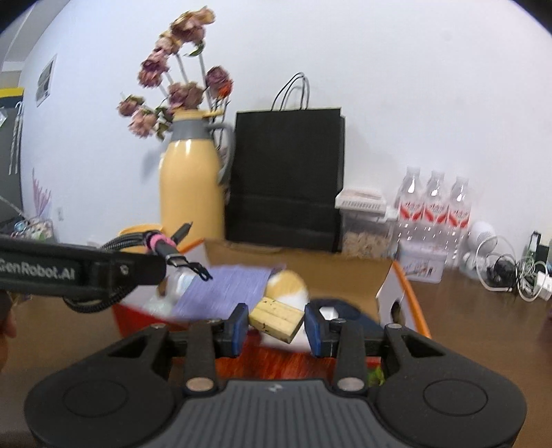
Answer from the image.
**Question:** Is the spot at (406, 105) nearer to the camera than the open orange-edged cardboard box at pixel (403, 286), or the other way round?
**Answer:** That would be the open orange-edged cardboard box at pixel (403, 286).

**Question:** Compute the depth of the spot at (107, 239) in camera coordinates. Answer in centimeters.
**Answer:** Close to 101.4 cm.

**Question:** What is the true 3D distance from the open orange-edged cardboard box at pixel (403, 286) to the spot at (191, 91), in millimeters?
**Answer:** I'd say 538 mm.

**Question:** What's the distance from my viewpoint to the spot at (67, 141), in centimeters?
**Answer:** Close to 97.8 cm.

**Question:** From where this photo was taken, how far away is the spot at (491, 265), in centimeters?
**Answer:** 46.3 cm.

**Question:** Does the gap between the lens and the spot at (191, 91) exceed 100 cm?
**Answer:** no

